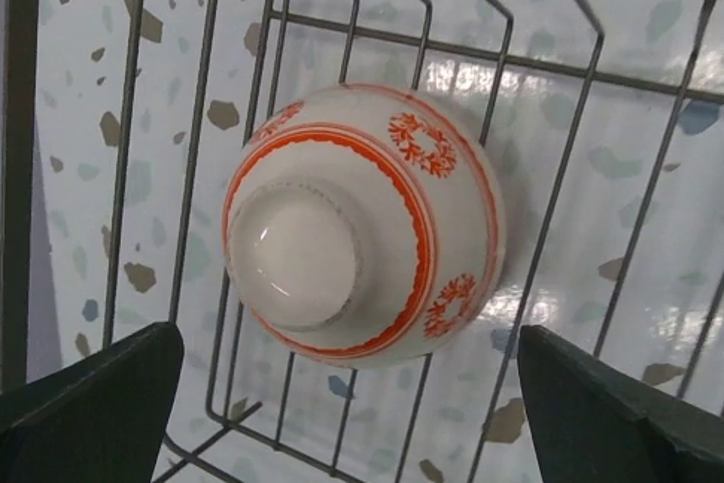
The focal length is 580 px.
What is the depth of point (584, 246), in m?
0.228
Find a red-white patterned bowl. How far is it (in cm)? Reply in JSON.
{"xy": [365, 227], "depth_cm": 18.0}
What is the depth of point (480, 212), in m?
0.198
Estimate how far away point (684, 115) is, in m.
0.207
